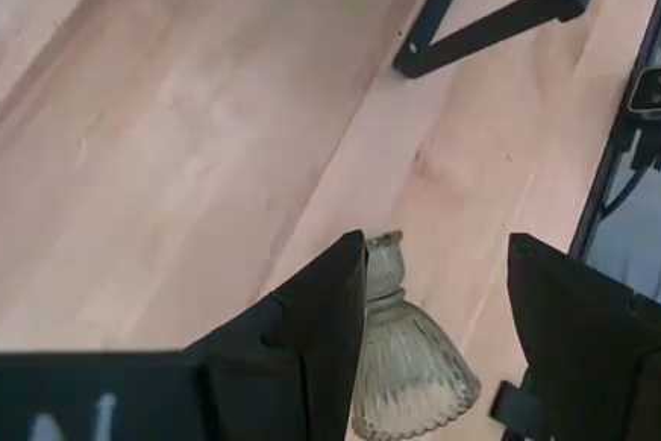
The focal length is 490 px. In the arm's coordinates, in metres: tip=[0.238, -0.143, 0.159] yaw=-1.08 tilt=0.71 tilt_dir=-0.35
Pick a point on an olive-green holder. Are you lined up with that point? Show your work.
Olive-green holder: at (404, 369)
Going straight down, the gripper lands at: (241, 239)
Error right in the picture: about 0.071 m
Error up in the picture: about -0.064 m
Picture right, in the arm's axes = (cos(yaw), sin(yaw)) = (cos(-1.08), sin(-1.08)) = (0.471, -0.882)
Picture up, in the arm's axes = (-sin(yaw), cos(yaw)) = (0.882, 0.471)
Move = error right * picture right + error up * picture up = 0.071 * (0.471, -0.882) + (-0.064) * (0.882, 0.471) = (-0.023, -0.093) m
New position = tip + move = (0.238, -0.143) + (-0.023, -0.093) = (0.215, -0.236) m
Distance to move = sqrt((-0.023)^2 + (-0.093)^2) = 0.096 m
Lined up (within 0.02 m)? 0.096 >= 0.02, so no
